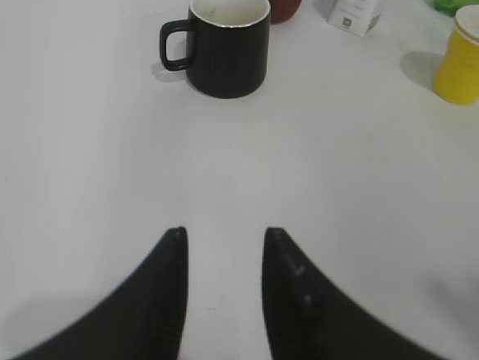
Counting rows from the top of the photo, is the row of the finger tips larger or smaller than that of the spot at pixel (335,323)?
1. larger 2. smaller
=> 2
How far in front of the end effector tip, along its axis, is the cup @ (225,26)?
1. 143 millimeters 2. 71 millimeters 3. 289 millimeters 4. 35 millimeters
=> 3
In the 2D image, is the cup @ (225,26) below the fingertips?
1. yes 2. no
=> 2
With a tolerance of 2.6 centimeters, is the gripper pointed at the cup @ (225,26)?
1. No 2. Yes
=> 1
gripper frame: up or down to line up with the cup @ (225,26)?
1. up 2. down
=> 1
